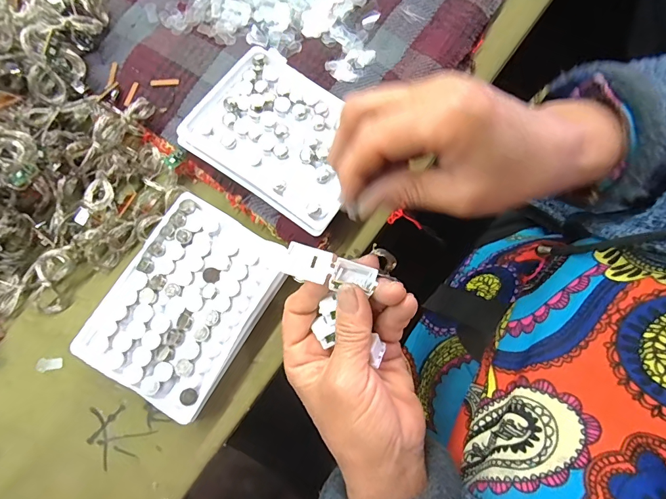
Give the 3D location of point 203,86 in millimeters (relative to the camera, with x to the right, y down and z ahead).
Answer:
(-103, -130, 307)

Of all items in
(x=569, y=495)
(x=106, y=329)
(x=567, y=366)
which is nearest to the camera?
(x=569, y=495)

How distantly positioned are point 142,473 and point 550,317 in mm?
282

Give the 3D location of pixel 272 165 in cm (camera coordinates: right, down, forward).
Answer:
(-4.4, -6.0, 27.9)

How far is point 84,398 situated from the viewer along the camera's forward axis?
26.7cm

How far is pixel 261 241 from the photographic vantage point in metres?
0.271

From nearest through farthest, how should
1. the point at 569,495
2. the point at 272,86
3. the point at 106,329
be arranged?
the point at 569,495, the point at 106,329, the point at 272,86

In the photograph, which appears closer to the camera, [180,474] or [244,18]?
[180,474]

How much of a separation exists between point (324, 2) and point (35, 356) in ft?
1.146

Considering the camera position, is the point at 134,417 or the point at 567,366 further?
the point at 134,417

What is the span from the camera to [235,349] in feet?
0.876

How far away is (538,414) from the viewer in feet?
0.725

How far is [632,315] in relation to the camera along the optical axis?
19.9 centimetres

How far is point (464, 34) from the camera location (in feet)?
1.061

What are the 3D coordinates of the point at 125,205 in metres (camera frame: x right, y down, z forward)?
(-0.151, -0.032, 0.281)

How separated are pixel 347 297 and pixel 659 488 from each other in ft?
0.541

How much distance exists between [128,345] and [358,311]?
6.10 inches

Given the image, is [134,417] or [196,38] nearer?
[134,417]

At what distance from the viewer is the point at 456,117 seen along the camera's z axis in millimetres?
167

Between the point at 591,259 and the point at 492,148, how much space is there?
120 mm

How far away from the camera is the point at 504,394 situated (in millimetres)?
251

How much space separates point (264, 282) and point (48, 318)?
0.525ft

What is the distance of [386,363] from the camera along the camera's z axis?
25.0 cm
